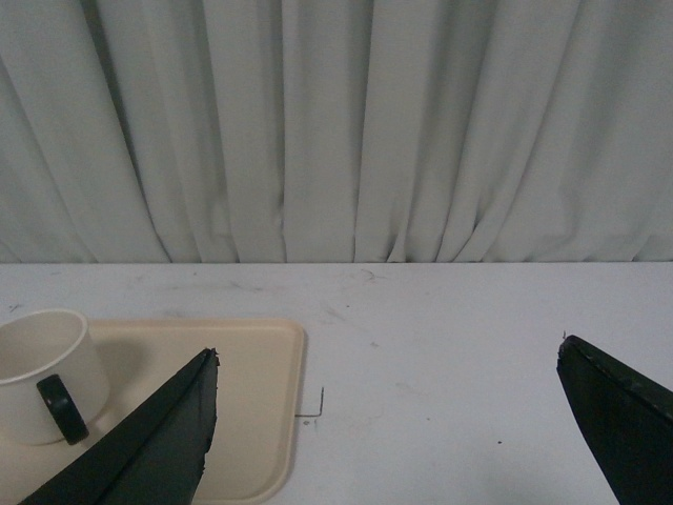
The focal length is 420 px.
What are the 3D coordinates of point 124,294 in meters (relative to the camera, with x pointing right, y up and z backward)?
(-0.294, -0.050, -0.576)

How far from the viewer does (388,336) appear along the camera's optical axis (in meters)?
0.496

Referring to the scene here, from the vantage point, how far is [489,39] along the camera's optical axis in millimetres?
435

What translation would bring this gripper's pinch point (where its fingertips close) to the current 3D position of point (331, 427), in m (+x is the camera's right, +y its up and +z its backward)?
(-0.013, -0.136, -0.289)

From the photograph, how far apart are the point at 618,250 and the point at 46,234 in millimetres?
841

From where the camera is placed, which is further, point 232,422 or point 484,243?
point 484,243

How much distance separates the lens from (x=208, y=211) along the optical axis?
0.577 metres

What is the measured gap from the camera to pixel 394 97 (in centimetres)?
46.2

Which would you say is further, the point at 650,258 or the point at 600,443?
the point at 650,258

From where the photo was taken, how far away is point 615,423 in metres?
0.079

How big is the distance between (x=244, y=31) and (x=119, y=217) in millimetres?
316

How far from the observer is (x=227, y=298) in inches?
22.21

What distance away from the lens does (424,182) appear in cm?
54.1

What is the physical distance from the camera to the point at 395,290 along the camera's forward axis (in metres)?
0.572

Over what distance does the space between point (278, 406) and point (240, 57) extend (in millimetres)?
364

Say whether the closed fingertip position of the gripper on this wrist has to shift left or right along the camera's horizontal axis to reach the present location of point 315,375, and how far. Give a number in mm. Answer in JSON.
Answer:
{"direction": "left", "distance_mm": 30}

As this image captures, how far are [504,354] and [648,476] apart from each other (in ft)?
1.390

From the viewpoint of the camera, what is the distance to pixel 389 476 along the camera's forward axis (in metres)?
0.349

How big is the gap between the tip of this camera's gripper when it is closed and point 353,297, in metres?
0.462

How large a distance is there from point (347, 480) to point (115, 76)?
50.0 cm

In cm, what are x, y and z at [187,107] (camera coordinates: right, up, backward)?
(-17.2, 17.2, -47.9)

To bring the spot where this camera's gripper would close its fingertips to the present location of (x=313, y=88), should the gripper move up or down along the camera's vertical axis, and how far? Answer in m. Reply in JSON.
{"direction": "up", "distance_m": 0.213}

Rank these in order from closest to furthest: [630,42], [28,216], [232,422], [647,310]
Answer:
[232,422]
[630,42]
[647,310]
[28,216]

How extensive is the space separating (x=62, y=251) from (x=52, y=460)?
1.231 ft

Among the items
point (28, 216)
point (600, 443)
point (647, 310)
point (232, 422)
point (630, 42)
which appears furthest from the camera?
point (28, 216)

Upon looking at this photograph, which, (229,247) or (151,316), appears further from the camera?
(229,247)

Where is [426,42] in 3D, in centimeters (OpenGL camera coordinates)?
(9.2, 22.2, -42.9)
